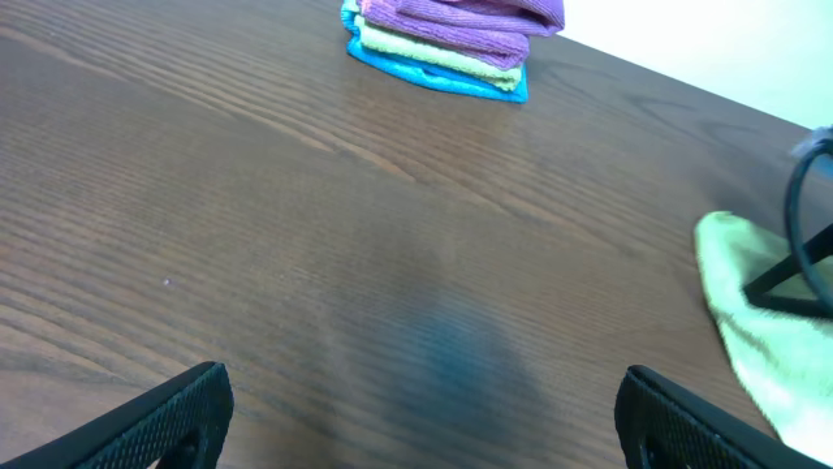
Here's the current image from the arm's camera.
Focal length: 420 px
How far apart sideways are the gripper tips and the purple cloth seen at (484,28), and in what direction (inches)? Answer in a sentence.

I need to move sideways to line up with the purple cloth seen at (484,28), and the move is 2.1in to the right.

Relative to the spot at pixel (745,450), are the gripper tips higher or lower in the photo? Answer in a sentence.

In the photo, the gripper tips appear higher than the spot at pixel (745,450).

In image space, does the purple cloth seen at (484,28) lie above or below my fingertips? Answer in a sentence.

In the photo, the purple cloth seen at (484,28) is above the fingertips.

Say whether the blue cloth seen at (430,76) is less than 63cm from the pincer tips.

Yes

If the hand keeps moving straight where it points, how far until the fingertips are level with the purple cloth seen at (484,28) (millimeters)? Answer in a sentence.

Along where the gripper points, the separation between its tips and the purple cloth seen at (484,28) is 322mm.

